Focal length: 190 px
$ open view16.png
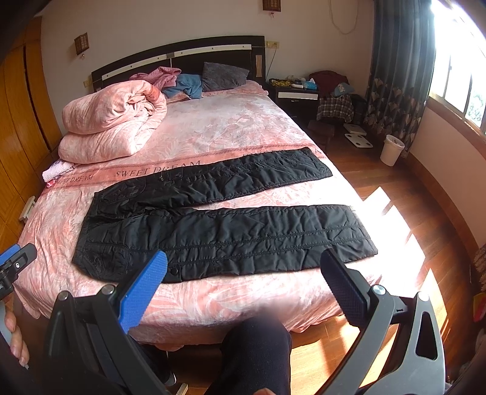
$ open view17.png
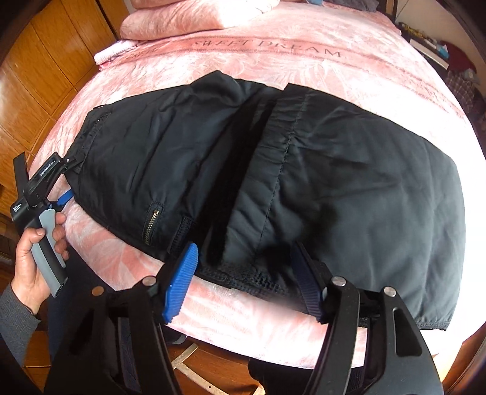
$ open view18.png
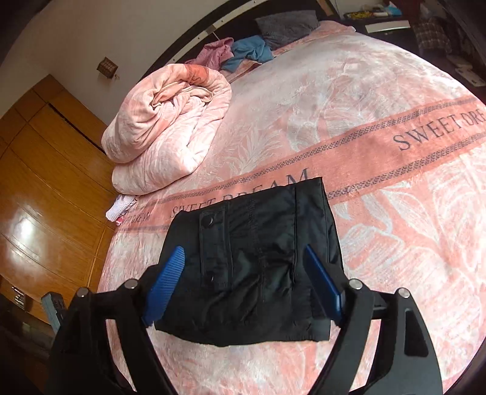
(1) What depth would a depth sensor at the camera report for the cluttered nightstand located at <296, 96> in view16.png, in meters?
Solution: 1.627 m.
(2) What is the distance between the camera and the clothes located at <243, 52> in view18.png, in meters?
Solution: 0.932 m.
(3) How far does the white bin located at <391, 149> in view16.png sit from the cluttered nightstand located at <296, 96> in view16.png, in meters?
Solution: 1.121 m.
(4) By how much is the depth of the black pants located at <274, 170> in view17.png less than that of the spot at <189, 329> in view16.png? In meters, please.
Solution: 0.224 m.
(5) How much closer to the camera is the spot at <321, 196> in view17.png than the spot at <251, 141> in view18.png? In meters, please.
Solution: 0.362 m.
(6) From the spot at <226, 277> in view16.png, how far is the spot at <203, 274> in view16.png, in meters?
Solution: 0.054 m.
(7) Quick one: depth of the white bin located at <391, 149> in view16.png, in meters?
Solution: 1.394 m.
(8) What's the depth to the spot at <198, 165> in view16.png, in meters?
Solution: 0.696 m.
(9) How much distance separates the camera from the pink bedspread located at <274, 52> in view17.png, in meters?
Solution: 0.323 m.
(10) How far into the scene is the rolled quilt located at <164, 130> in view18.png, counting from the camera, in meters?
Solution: 0.591 m.
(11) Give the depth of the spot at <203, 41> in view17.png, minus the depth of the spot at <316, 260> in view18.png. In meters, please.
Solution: 0.311 m.
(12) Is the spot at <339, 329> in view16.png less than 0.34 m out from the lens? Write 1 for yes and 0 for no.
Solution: 0
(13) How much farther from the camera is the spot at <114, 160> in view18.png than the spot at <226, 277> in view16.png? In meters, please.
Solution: 0.340 m.
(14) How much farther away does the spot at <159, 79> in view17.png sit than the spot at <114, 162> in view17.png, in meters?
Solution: 0.137 m.
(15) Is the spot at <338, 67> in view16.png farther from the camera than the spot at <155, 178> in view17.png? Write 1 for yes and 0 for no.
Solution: 1
